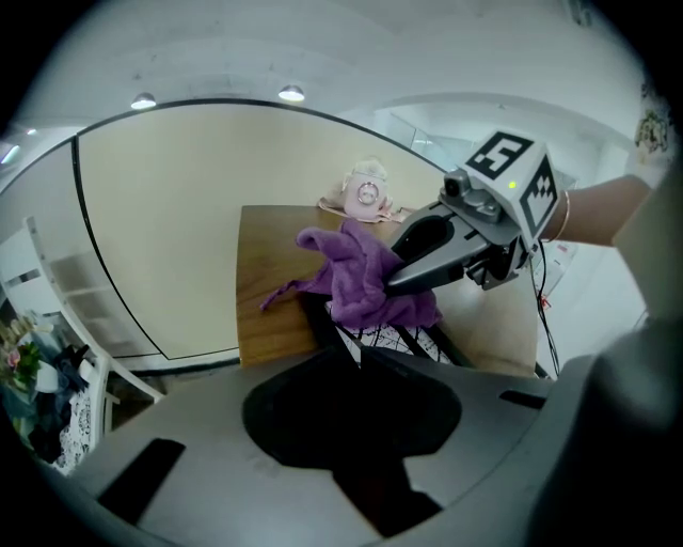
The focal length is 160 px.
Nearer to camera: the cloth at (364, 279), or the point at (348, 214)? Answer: The cloth at (364, 279)
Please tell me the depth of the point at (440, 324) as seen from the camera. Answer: About 6.6 in
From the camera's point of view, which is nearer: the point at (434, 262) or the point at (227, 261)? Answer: The point at (434, 262)
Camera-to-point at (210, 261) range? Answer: About 15.8 in
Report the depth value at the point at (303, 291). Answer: About 6.8 in
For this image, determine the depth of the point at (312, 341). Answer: About 5.0 in
